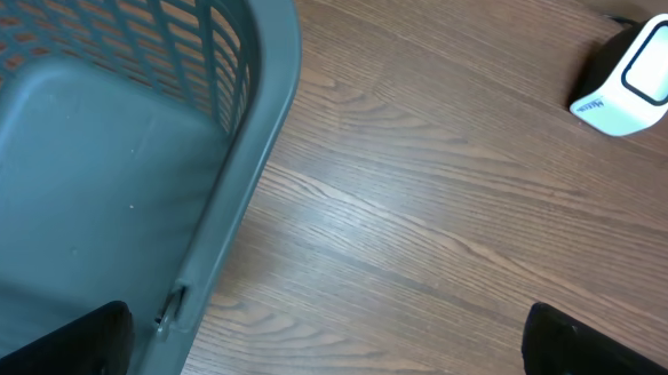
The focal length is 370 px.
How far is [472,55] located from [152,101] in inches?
15.76

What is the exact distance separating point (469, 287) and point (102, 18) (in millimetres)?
466

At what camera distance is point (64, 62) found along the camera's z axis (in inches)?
14.72

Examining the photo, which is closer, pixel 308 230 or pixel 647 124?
pixel 308 230

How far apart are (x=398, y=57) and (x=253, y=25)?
349 mm

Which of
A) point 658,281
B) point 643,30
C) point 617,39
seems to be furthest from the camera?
point 658,281

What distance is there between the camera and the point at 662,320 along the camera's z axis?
1.703ft

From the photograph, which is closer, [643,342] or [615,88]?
[615,88]

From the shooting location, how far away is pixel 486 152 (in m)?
0.488

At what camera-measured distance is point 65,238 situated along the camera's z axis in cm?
37.5

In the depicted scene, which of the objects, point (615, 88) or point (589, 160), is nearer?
point (615, 88)

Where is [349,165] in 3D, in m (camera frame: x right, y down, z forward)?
(0.018, -0.027, 0.451)

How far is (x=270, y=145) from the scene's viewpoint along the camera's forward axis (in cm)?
16.0

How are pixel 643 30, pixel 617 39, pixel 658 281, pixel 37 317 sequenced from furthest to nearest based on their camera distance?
pixel 658 281, pixel 617 39, pixel 643 30, pixel 37 317

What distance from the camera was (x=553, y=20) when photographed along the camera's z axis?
522 millimetres

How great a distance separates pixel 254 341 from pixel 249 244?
110 millimetres

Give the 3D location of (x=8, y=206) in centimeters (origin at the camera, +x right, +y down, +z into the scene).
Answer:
(-33.4, 1.9, 36.7)

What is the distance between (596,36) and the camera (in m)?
0.534

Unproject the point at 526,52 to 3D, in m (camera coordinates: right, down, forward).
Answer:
(0.262, -0.184, 0.511)

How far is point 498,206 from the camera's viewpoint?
485mm

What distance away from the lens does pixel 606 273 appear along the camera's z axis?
50.9cm

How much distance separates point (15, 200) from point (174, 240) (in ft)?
0.536

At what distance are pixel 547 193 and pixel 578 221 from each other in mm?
59
